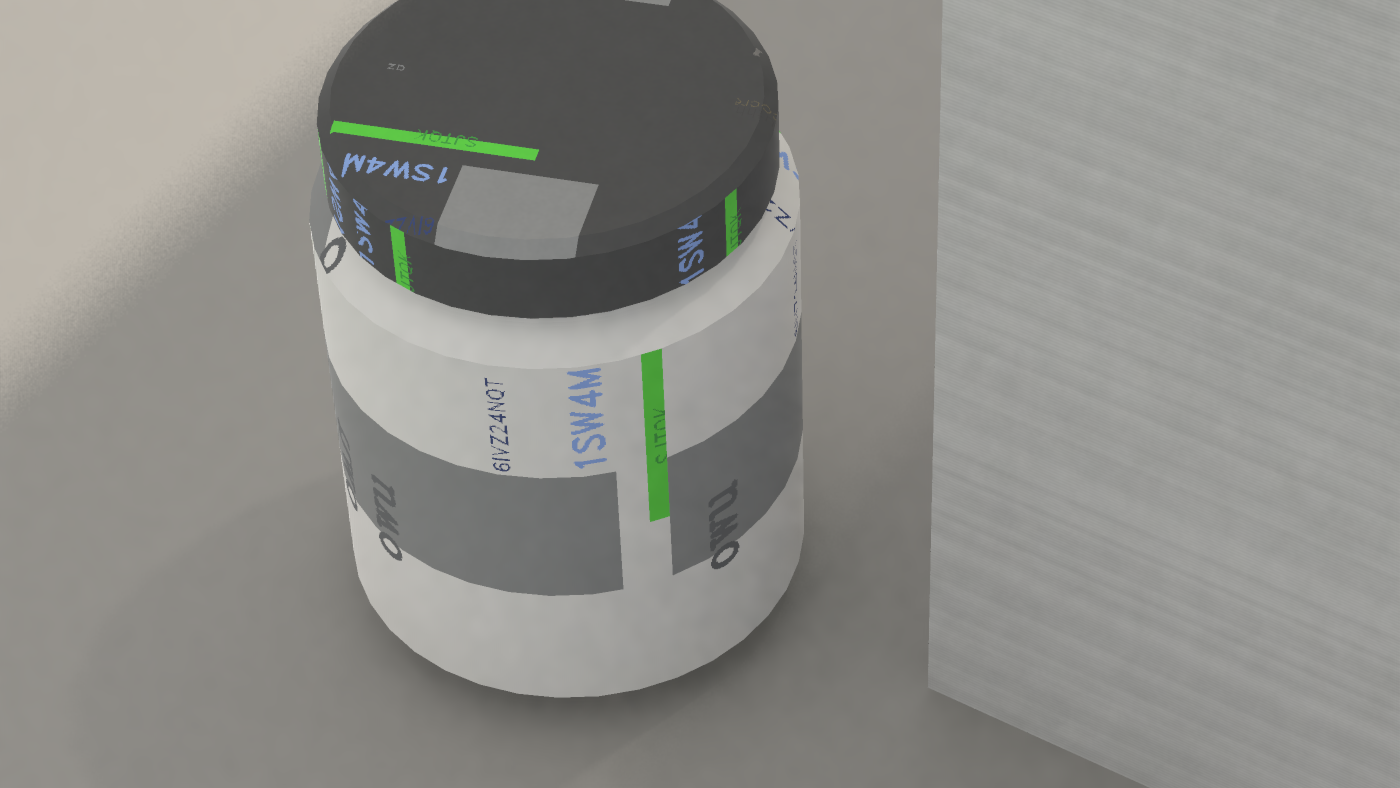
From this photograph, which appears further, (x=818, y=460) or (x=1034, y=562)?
(x=818, y=460)

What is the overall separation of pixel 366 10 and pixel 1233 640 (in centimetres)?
24.1

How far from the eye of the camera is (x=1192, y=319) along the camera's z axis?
50.5 cm

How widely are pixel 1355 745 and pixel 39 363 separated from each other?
23.5 cm

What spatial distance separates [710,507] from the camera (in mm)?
563

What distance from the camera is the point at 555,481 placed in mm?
549

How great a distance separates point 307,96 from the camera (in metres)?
0.69

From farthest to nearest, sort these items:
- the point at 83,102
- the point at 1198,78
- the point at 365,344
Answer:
the point at 83,102
the point at 365,344
the point at 1198,78

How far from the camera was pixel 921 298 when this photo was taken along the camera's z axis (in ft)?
2.13

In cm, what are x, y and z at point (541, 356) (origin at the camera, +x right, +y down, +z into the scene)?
(-2.2, -0.5, 53.3)

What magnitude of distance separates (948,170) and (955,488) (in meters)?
0.06

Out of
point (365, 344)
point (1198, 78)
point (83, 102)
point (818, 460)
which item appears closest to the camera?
point (1198, 78)

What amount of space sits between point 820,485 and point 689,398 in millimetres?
80

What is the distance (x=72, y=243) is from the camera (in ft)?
2.19

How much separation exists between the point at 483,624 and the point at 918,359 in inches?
4.09

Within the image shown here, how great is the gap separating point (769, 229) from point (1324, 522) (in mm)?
90

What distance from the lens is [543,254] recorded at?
52.2 centimetres

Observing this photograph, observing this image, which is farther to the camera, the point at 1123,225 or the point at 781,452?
the point at 781,452

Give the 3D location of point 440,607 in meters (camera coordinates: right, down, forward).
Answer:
(-0.039, 0.032, 0.576)

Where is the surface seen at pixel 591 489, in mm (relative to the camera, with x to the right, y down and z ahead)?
(-16, 14, 550)

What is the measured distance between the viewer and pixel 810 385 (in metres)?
0.64

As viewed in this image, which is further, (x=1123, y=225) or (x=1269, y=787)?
(x=1269, y=787)

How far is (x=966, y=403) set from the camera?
542 mm
